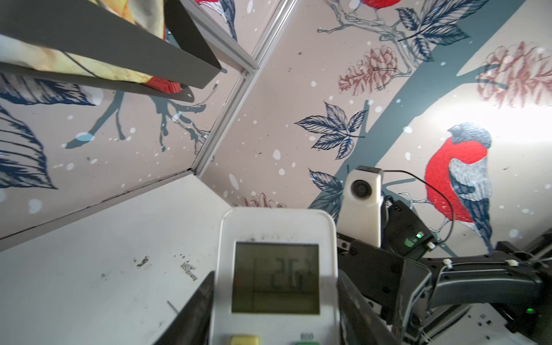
How far is the spot at column 452, row 77 from the spot at column 95, row 11?
A. 0.740 metres
B. 1.263 metres
Answer:
A. 0.740 metres
How far is the spot at column 226, row 67 from the spot at column 327, row 325?
A. 0.136 metres
B. 1.302 metres
C. 0.289 metres
D. 0.613 metres
Answer:
D. 0.613 metres
How far is the spot at column 381, row 132 from the spot at column 302, row 157?
A. 0.254 metres
B. 0.900 metres
C. 0.478 metres
Answer:
A. 0.254 metres
Hey, which is nearer the camera, the spot at column 226, row 67 or the spot at column 95, row 11?
A. the spot at column 95, row 11
B. the spot at column 226, row 67
Answer:
A. the spot at column 95, row 11
What is the depth value of the spot at column 452, row 77?
A. 0.301 metres
B. 0.532 metres
C. 0.171 metres
D. 0.939 metres
Answer:
B. 0.532 metres
Which of the spot at column 381, row 132 or the spot at column 327, row 325 is the shorter distance from the camera?
A. the spot at column 327, row 325
B. the spot at column 381, row 132
Answer:
A. the spot at column 327, row 325
Depth order question: does the spot at column 264, row 242 come after the spot at column 302, row 157 going away from the camera?
A. Yes
B. No
Answer:
B. No
